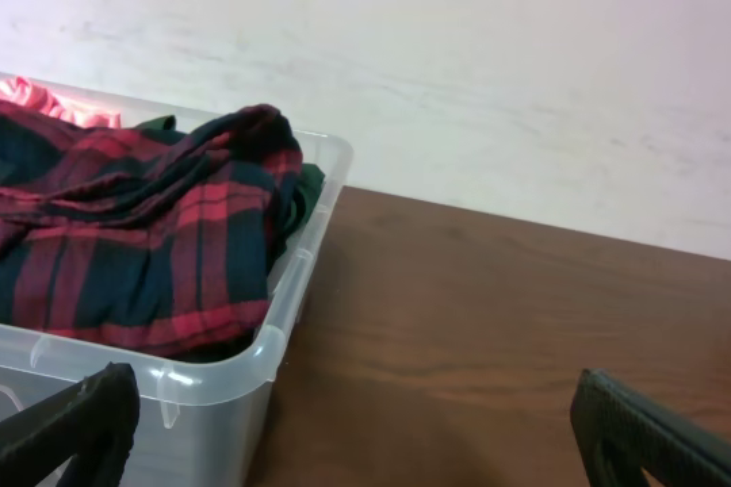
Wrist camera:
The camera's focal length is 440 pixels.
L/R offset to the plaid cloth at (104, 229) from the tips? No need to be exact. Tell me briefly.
Roughly 13 centimeters left.
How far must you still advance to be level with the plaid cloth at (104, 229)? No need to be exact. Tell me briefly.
About 14 centimeters along the axis.
